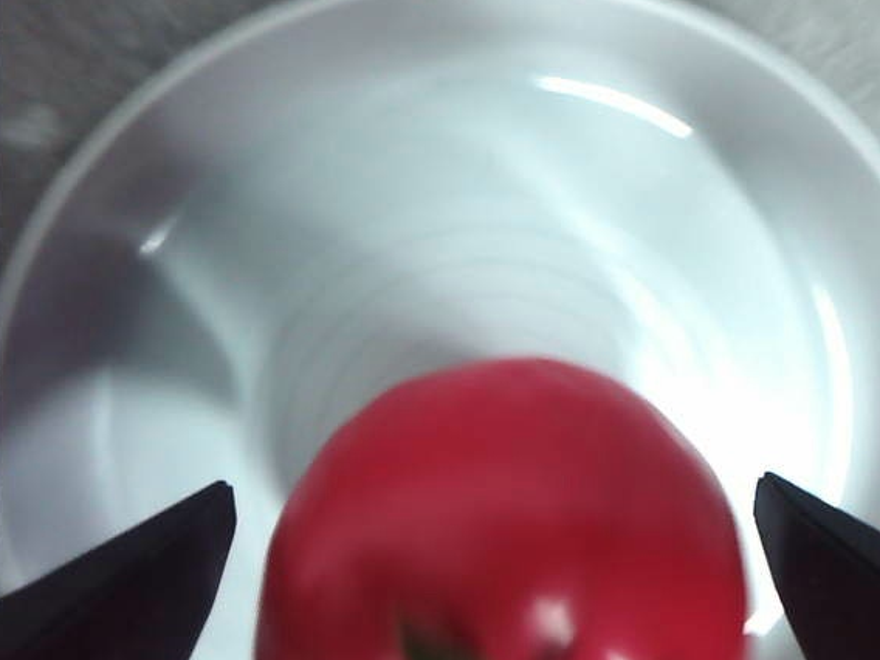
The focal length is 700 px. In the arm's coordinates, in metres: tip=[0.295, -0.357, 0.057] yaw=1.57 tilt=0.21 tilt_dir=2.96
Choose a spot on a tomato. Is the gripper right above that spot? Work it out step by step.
Tomato: pixel (502, 536)
Where the gripper would land: (503, 496)
Offset right in the picture ≈ -0.002 m
Offset up in the picture ≈ 0.008 m, ignoring height (the point only appears below the landing spot because of the viewpoint)
Picture right, in the arm's axes = (cos(yaw), sin(yaw)) = (cos(1.57), sin(1.57)) = (0.001, 1.000)
Picture up, in the arm's axes = (-sin(yaw), cos(yaw)) = (-1.000, 0.001)
Move = offset right × picture right + offset up × picture up = -0.002 × (0.001, 1.000) + 0.008 × (-1.000, 0.001) = (-0.008, -0.002) m
Goal = tip + move = (0.295, -0.357) + (-0.008, -0.002) = (0.287, -0.359) m
Distance to move = √((-0.008)² + (-0.002)²) = 0.008 m
Lined up (within 0.02 m)? 0.008 < 0.02, so yes
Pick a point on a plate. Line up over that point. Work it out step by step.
Plate: pixel (859, 219)
Where the gripper would land: (503, 496)
Offset right in the picture ≈ 0.067 m
Offset up in the picture ≈ 0.048 m
Picture right, in the arm's axes = (cos(yaw), sin(yaw)) = (cos(1.57), sin(1.57)) = (0.001, 1.000)
Picture up, in the arm's axes = (-sin(yaw), cos(yaw)) = (-1.000, 0.001)
Move = offset right × picture right + offset up × picture up = 0.067 × (0.001, 1.000) + 0.048 × (-1.000, 0.001) = (-0.048, 0.067) m
Goal = tip + move = (0.295, -0.357) + (-0.048, 0.067) = (0.247, -0.290) m
Distance to move = √((-0.048)² + 0.067²) = 0.082 m
Lined up already (within 0.02 m)? 0.082 ≥ 0.02, so no
